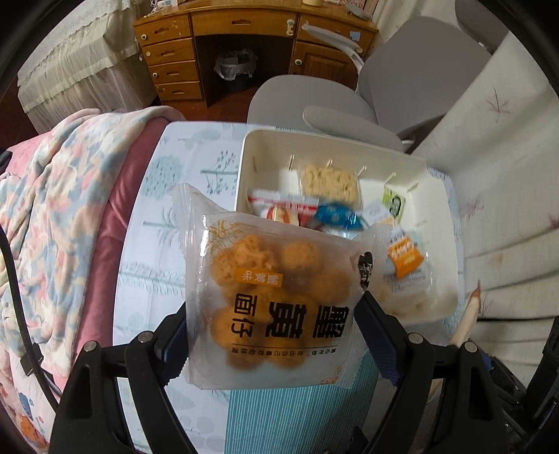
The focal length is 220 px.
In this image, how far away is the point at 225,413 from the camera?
233 millimetres

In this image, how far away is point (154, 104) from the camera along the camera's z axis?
1066 mm

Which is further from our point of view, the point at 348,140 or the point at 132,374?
the point at 348,140

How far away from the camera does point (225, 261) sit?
0.085 metres

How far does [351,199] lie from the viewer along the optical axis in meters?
0.301

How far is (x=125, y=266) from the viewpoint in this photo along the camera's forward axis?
0.273 m

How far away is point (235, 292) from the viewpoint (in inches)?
3.31

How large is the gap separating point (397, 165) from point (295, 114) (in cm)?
43.3

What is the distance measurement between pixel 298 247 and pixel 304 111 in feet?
1.128

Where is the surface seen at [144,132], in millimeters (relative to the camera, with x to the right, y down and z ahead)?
(-382, -299, 471)

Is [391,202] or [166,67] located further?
[166,67]

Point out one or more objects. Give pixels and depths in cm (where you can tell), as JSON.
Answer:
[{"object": "grey chair", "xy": [402, 87], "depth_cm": 41.3}, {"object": "leaf-print tablecloth", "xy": [168, 251], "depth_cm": 28.7}, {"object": "white tray", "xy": [437, 196], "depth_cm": 27.7}, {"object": "wooden desk", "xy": [227, 45]}, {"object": "floral blanket", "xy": [52, 210]}]

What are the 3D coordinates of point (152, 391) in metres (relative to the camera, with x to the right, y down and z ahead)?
(-0.039, 0.048, 0.045)

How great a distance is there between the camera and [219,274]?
85mm

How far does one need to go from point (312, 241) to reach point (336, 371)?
7.9 centimetres

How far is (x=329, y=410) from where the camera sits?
0.810 feet

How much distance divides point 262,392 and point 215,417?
3.61 inches

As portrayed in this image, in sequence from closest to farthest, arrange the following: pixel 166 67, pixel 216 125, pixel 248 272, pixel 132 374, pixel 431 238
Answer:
pixel 132 374 → pixel 248 272 → pixel 431 238 → pixel 216 125 → pixel 166 67
